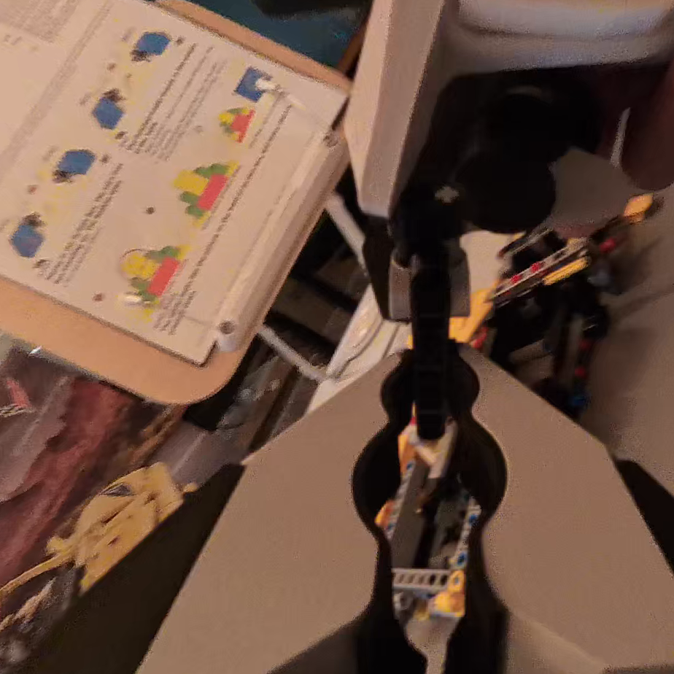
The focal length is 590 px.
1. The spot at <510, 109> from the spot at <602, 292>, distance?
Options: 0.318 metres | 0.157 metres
0.157 metres
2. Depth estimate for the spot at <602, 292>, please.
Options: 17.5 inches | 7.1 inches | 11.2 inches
11.2 inches
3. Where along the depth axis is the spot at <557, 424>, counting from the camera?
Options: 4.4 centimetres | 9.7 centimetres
9.7 centimetres
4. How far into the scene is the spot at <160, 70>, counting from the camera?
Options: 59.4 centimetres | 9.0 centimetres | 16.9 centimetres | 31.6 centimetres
59.4 centimetres
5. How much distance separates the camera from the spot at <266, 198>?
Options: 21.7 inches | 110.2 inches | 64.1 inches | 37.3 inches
21.7 inches
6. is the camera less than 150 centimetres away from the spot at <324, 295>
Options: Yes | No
No
